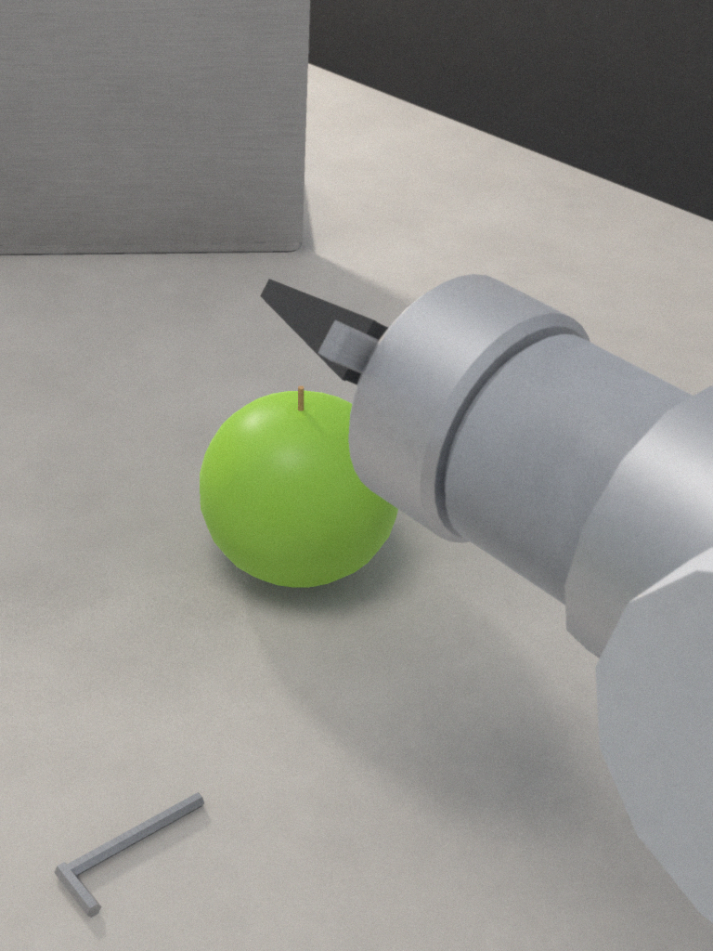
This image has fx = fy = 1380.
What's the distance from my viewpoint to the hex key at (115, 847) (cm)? 45.6
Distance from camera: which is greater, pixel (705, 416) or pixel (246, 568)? pixel (246, 568)
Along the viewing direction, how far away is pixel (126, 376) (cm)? 71.5
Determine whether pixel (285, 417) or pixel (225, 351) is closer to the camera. pixel (285, 417)
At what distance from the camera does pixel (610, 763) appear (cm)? 30.8
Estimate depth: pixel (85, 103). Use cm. 74.8
